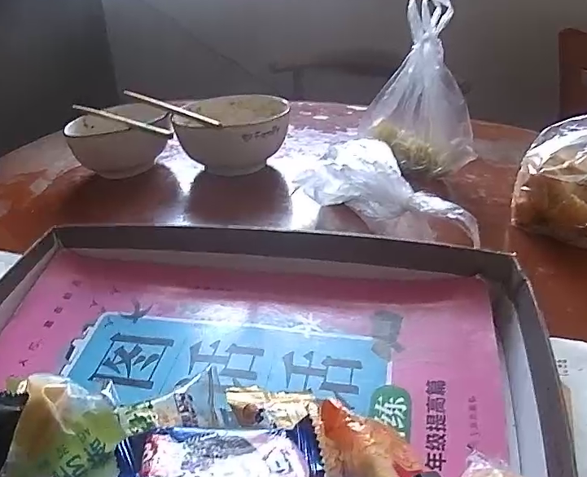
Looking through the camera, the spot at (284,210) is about 41.8 centimetres away.
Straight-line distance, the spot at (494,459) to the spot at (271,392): 10.9 centimetres.
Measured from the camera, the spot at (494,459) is 19.0 centimetres away.
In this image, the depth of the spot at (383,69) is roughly 122.0 centimetres.
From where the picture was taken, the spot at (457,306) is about 27.0 centimetres away.
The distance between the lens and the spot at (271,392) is 22.9 centimetres.
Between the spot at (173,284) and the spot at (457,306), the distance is 17.1 centimetres.
